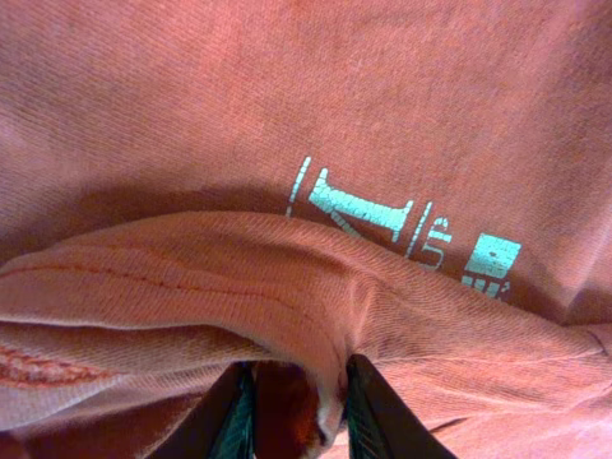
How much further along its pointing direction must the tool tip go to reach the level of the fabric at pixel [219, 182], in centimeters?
About 0.8 cm

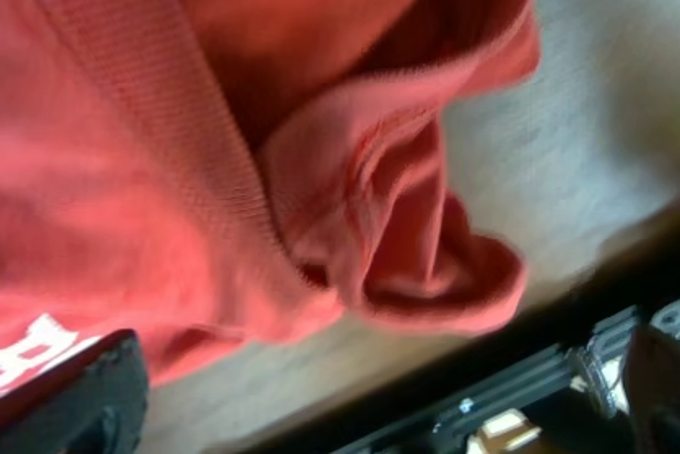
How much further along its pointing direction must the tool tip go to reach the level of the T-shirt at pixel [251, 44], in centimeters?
About 4.4 cm

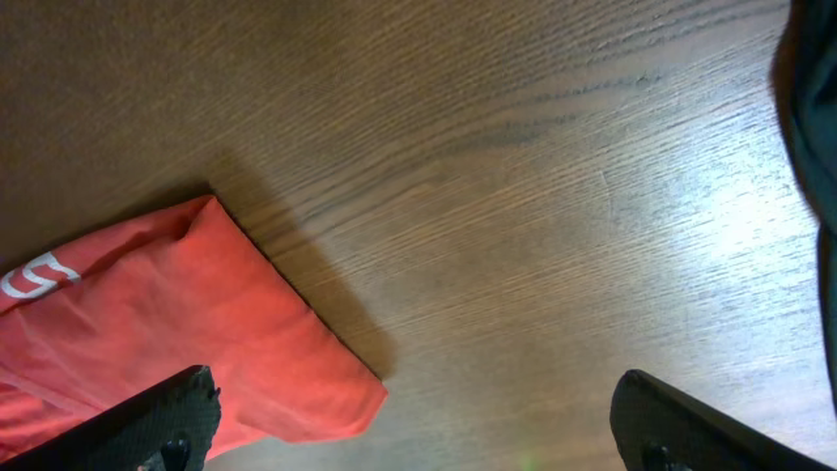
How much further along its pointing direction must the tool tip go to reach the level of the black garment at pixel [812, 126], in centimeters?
About 10.1 cm

